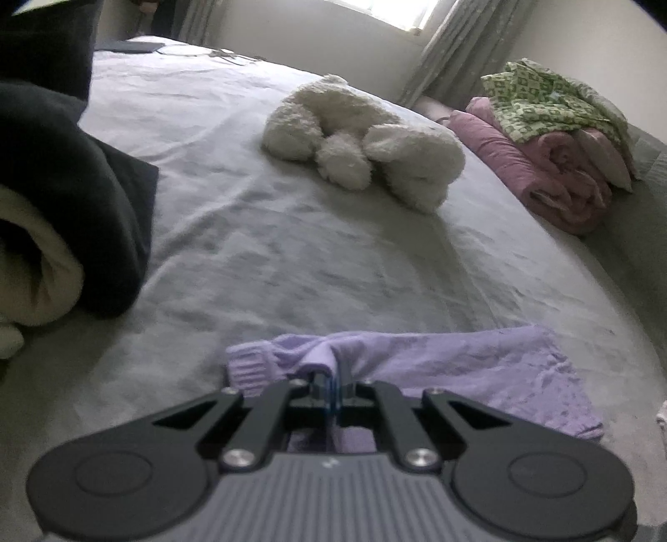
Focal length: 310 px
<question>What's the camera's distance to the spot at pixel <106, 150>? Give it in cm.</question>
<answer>18.5 centimeters</answer>
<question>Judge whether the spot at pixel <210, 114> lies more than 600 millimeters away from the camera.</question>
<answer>no</answer>
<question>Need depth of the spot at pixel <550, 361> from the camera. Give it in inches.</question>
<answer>11.1 inches</answer>
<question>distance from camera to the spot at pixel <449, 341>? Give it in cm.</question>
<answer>22.6 centimeters</answer>
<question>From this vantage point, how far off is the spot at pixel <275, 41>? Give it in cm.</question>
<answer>158.3 centimeters</answer>
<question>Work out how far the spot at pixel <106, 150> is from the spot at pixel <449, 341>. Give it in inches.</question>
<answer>12.4 inches</answer>
